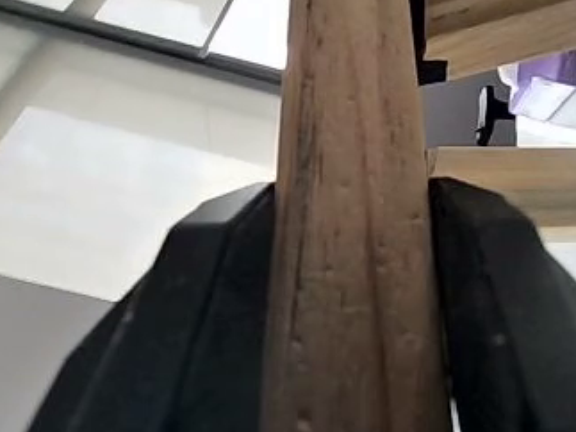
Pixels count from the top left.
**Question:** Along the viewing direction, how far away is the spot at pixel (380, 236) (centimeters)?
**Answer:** 8.2

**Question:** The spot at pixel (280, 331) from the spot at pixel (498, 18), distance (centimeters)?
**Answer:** 8.0

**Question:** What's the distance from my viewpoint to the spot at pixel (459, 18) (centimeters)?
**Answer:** 11.3

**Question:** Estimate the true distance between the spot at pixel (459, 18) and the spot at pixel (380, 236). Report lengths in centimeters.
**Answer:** 6.1

